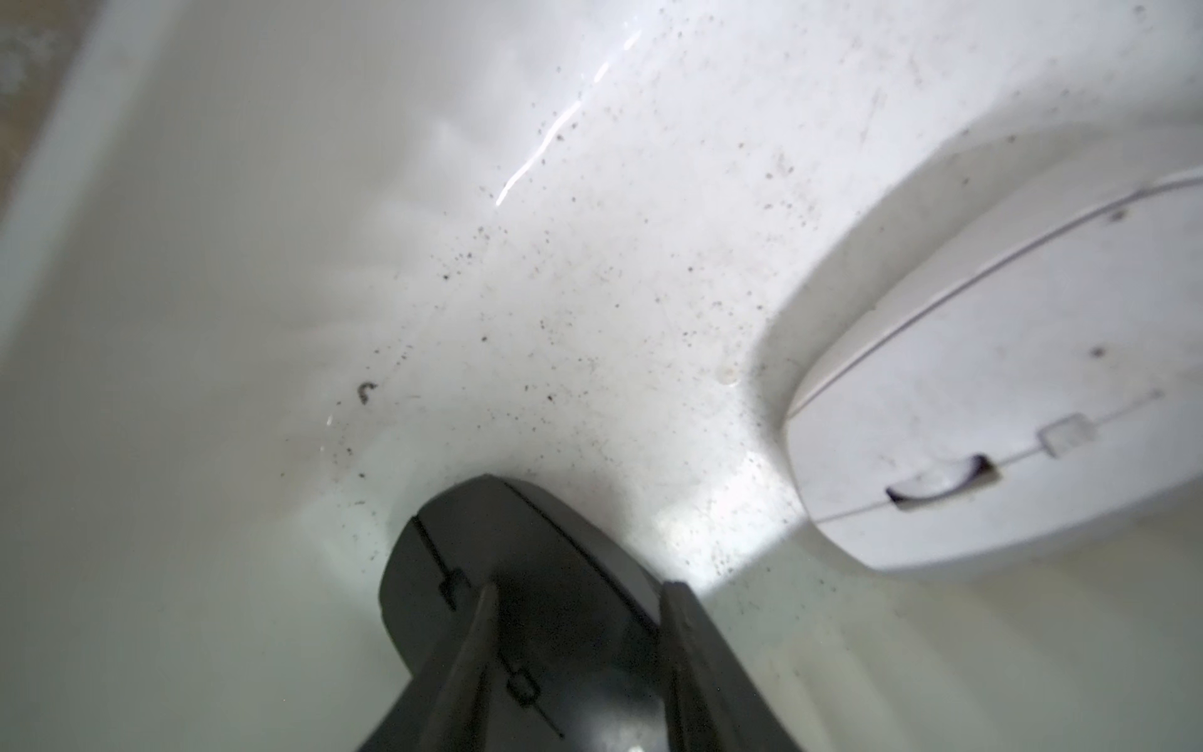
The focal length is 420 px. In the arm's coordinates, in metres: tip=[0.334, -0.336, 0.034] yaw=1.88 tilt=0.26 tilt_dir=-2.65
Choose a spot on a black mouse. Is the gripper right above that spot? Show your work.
Black mouse: at (552, 572)
Spot straight below the gripper: (583, 603)
Offset right in the image ≈ -0.007 m
Offset up in the image ≈ 0.008 m
Image right, in the arm's axes = (cos(yaw), sin(yaw)) = (cos(1.88), sin(1.88)) = (-0.304, 0.953)
Image up, in the arm's axes = (-sin(yaw), cos(yaw)) = (-0.953, -0.304)
Move = offset right · image right + offset up · image up = -0.007 · (-0.304, 0.953) + 0.008 · (-0.953, -0.304) = (-0.005, -0.009) m
Target = tip + move = (0.334, -0.336) + (-0.005, -0.009) = (0.329, -0.345) m
Distance to move = √((-0.005)² + (-0.009)²) = 0.010 m
Lined up (within 0.02 m)? 0.010 < 0.02, so yes
